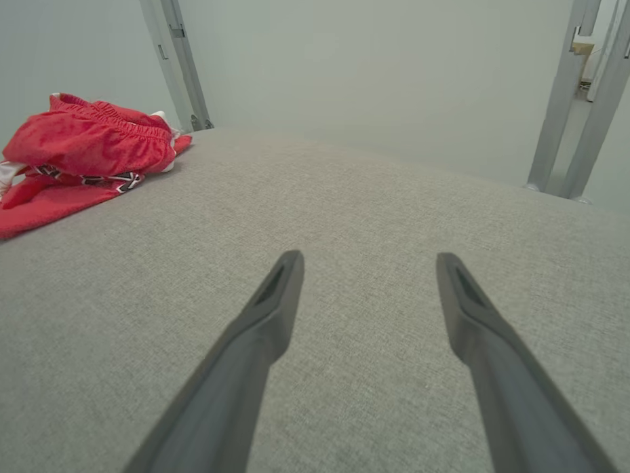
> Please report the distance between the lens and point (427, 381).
0.170 m or so.
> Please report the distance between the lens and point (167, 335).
0.225 m or so.
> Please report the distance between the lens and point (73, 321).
0.255 m or so.
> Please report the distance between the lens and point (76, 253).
0.320 m or so.
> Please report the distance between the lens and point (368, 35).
0.647 m or so.
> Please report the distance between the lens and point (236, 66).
0.929 m or so.
